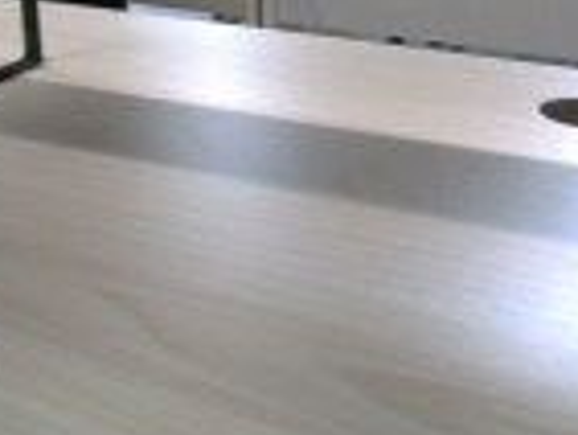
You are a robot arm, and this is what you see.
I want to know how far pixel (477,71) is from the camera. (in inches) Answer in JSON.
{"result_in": 19.1}
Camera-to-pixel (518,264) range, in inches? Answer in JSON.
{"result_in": 11.3}
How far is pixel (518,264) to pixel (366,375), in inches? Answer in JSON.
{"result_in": 3.2}
